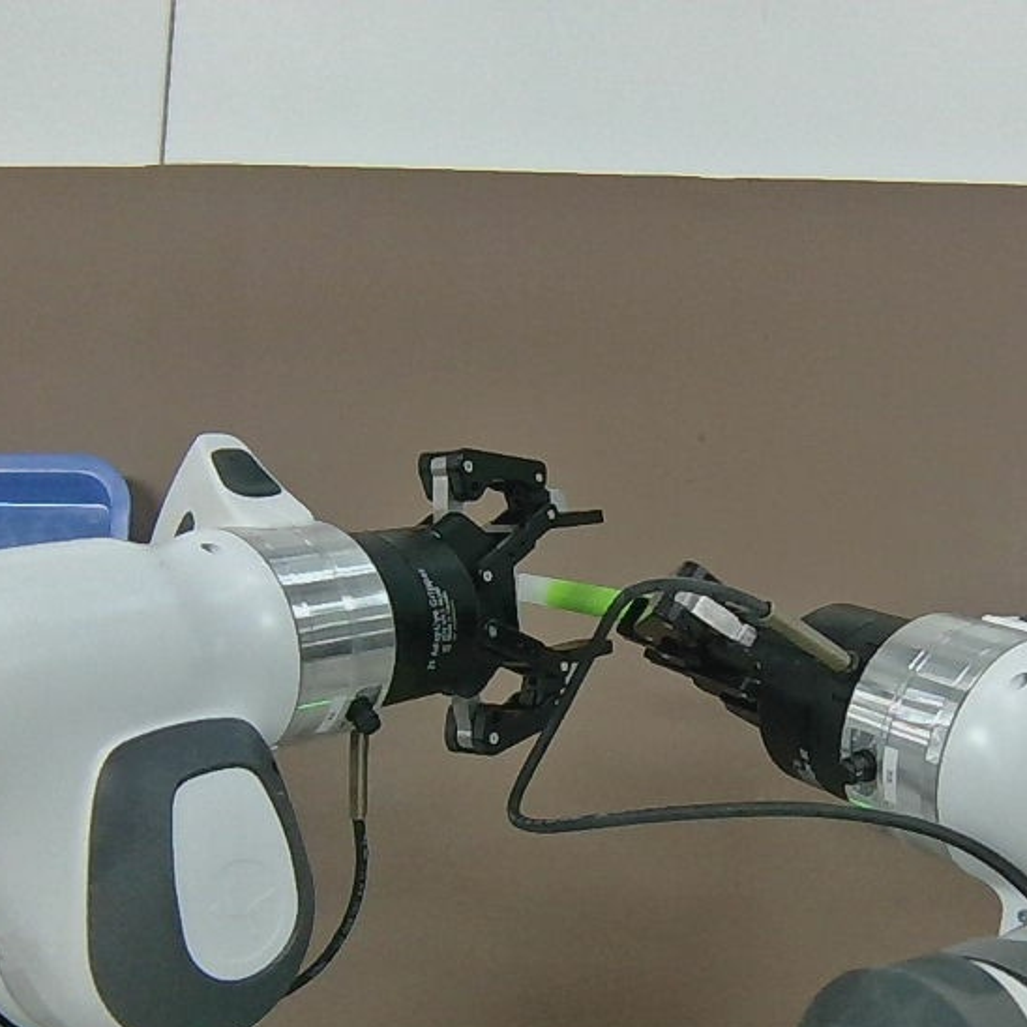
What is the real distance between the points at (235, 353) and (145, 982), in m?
0.613
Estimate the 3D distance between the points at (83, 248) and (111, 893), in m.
0.687
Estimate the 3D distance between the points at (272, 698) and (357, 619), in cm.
4.6
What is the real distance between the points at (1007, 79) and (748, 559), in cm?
41.1
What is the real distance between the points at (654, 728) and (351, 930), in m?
0.241
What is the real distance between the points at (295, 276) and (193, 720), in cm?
58.8
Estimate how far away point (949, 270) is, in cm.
92.8
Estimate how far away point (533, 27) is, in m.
0.953
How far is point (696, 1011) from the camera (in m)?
0.850
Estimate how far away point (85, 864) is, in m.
0.407
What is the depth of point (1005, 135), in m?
0.941
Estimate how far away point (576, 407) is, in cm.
91.3
